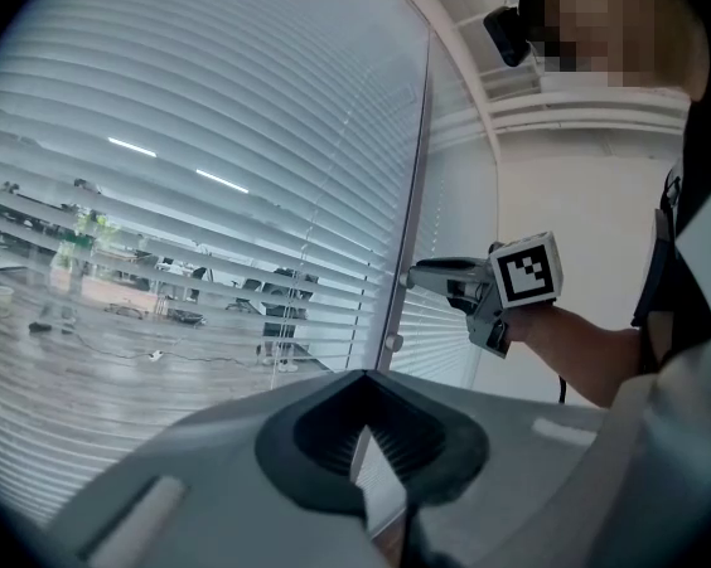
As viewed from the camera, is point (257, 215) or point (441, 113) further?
point (441, 113)

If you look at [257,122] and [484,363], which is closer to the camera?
[257,122]

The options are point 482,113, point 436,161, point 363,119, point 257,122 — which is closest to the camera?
point 257,122

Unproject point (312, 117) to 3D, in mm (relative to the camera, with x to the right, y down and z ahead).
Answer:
(-60, -220, 199)

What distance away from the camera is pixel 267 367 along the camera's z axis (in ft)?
0.68

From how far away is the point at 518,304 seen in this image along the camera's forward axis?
0.539 feet

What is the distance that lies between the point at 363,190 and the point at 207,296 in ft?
0.82

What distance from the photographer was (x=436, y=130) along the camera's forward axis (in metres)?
0.43

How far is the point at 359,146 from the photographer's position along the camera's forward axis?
10.15 inches

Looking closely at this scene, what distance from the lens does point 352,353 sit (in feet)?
0.97

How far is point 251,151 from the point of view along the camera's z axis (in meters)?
0.16

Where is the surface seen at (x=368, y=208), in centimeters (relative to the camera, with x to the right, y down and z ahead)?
(2.1, -12.0, 28.6)

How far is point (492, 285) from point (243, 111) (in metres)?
0.34

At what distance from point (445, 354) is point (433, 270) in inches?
18.85

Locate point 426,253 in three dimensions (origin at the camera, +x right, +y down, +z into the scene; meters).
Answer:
(0.167, -0.070, 0.425)

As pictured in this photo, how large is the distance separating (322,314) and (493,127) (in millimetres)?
1962

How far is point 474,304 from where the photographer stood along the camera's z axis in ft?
0.73

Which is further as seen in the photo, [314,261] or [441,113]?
[441,113]

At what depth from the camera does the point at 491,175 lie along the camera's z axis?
95.7 centimetres

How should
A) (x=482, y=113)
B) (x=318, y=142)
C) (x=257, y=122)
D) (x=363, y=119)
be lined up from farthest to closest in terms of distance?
(x=482, y=113) → (x=363, y=119) → (x=318, y=142) → (x=257, y=122)

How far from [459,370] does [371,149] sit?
0.93 m

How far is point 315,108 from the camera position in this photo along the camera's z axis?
0.20 metres

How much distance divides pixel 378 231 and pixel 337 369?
0.23m
